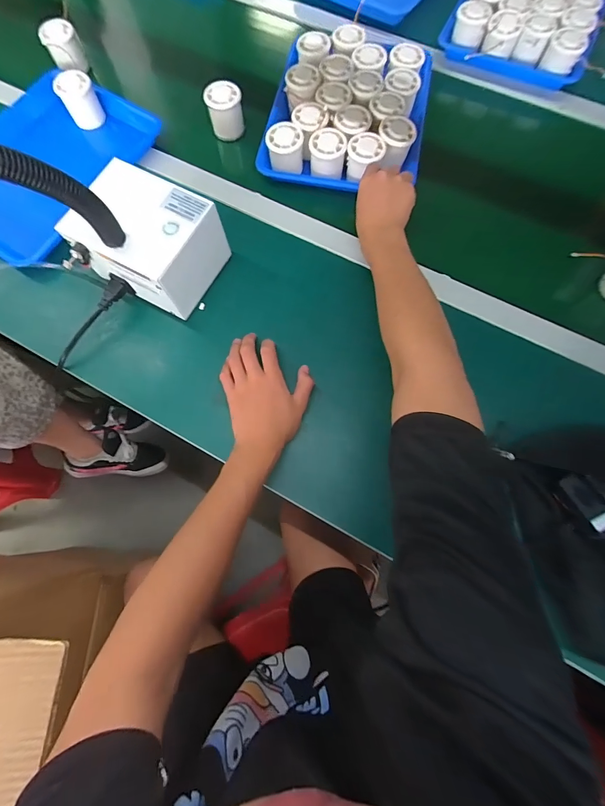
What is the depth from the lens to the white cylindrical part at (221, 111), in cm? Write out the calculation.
Edge pixels: (216, 80), (236, 141)
True size across the view ~ 10.7 cm
Size in the image = sqrt((236 - 216)**2 + (141 - 80)**2) = 64 px
Focal length ~ 360 px
Depth = focal length * true size / size in the image = 360 * 10.7 / 64 = 60.2 cm
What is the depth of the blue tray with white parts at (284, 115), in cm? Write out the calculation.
Edge pixels: (267, 118), (426, 117)
True size across the view ~ 26.3 cm
Size in the image = sqrt((426 - 267)**2 + (118 - 117)**2) = 159 px
Depth = focal length * true size / size in the image = 360 * 26.3 / 159 = 59.5 cm
